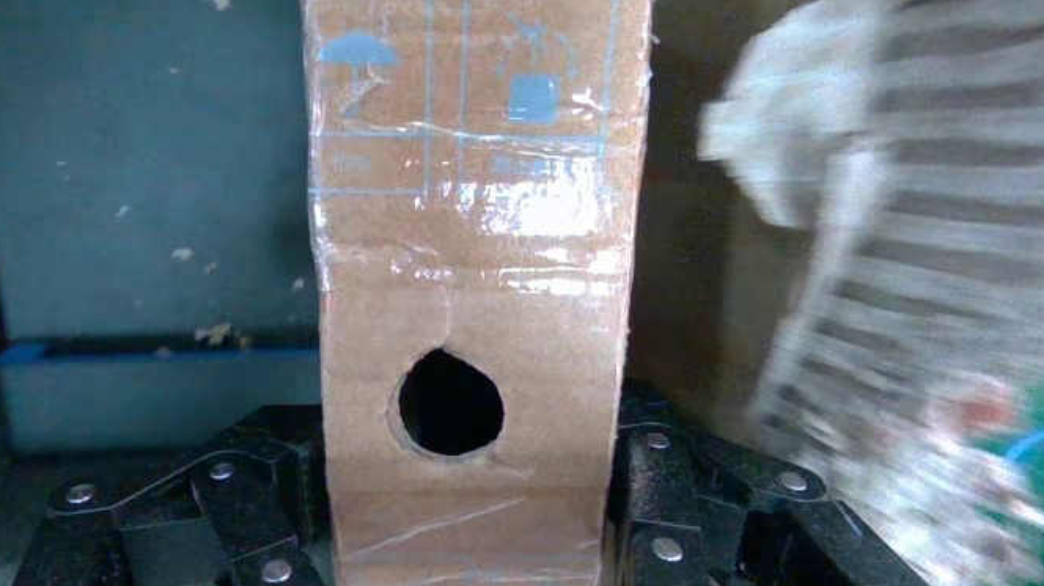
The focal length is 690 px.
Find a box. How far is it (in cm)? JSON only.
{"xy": [470, 299], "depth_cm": 10.7}
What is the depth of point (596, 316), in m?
0.108
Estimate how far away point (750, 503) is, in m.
0.105
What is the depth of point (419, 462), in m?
0.116
